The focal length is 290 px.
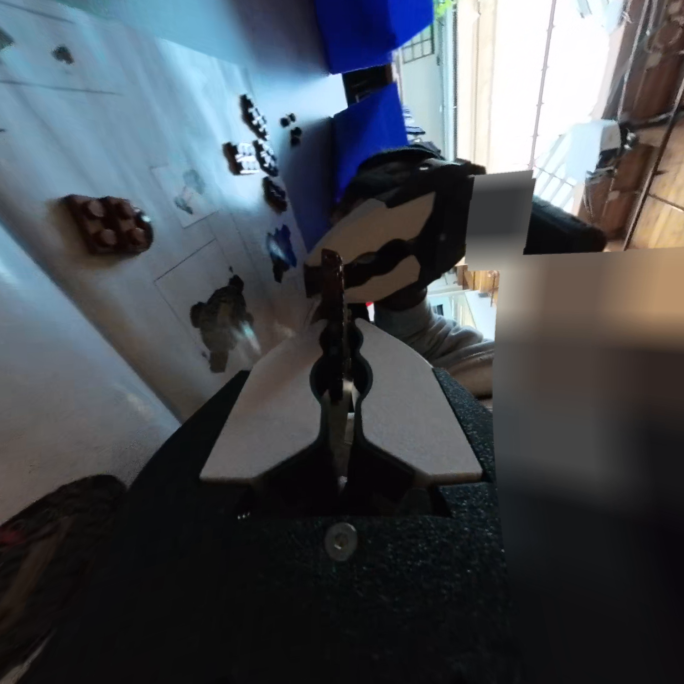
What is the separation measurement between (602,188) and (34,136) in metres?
4.86

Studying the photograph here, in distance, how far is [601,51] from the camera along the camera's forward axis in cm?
343.5

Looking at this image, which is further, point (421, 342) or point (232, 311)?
point (421, 342)

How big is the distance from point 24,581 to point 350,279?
17.4 centimetres

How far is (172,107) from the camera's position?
0.415 ft

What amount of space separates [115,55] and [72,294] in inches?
3.60

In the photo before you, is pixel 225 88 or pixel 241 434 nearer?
pixel 241 434

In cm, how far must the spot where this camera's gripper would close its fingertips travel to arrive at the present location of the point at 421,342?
31.2

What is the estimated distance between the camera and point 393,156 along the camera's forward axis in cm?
21.9

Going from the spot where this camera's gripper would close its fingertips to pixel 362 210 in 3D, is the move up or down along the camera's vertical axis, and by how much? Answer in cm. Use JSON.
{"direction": "up", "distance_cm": 6.7}

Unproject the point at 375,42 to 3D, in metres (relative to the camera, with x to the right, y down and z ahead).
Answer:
(0.049, -0.443, 0.425)

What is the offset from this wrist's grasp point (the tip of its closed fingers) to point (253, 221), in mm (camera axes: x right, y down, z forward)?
(-57, -68, 38)

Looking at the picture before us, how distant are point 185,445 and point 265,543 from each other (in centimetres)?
3.5

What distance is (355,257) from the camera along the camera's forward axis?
169 millimetres

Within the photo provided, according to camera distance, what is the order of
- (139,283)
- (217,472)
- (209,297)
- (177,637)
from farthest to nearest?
(209,297) > (139,283) > (217,472) > (177,637)

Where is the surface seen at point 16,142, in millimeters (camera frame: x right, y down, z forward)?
(-82, -51, 73)

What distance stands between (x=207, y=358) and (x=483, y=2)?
23.248 feet

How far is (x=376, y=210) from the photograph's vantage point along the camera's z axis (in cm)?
16.3

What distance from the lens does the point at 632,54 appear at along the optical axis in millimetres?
2703

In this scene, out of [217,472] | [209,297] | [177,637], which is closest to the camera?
[177,637]

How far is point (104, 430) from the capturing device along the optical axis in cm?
8.0

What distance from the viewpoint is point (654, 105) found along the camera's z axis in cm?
283.7

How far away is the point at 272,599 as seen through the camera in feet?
0.14

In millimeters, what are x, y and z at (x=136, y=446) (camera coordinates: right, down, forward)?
(-64, 32, 89)

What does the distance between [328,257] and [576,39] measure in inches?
245.25

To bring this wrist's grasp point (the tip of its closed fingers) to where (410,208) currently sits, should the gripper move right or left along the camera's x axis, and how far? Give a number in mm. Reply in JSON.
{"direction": "right", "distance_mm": 42}
